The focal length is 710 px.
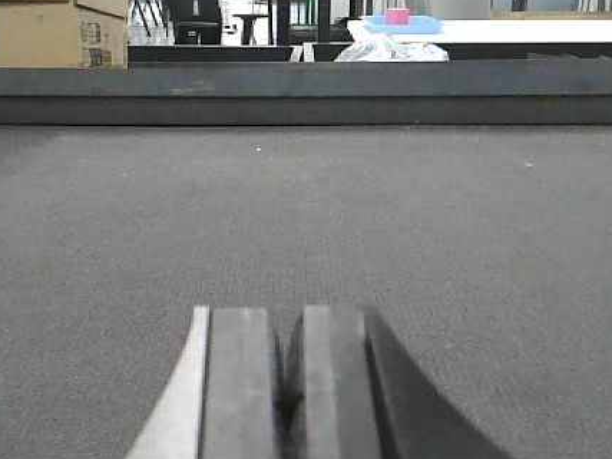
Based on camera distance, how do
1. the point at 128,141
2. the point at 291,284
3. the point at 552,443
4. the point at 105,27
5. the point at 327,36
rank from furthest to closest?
the point at 327,36 > the point at 105,27 > the point at 128,141 > the point at 291,284 > the point at 552,443

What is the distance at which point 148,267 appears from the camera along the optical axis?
0.527 meters

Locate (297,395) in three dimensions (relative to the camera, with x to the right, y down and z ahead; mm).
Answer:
(-1, 21, 94)

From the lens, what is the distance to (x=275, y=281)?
0.506 metres

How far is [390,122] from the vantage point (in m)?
0.916

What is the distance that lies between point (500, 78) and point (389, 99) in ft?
0.463

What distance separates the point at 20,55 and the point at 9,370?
0.622 meters

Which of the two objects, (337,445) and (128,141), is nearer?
(337,445)

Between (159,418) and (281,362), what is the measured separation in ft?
0.062

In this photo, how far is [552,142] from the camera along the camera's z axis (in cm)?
84.0

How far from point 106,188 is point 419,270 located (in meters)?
0.331

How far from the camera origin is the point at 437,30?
2068 mm

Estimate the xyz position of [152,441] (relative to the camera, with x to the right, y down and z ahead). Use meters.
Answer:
(-0.018, 0.025, 0.088)

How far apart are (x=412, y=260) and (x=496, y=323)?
9.9 cm

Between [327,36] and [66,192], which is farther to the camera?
[327,36]

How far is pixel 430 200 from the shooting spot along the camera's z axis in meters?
0.662

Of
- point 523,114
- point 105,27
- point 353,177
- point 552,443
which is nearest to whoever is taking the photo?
point 552,443

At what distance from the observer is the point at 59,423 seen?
360 millimetres

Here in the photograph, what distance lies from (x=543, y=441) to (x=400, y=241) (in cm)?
23.7

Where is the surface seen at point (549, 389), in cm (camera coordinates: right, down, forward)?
(12.9, 8.4, 39.6)

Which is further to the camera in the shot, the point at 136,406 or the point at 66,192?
the point at 66,192

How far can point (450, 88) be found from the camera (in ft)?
2.944

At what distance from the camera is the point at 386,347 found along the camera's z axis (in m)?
0.105
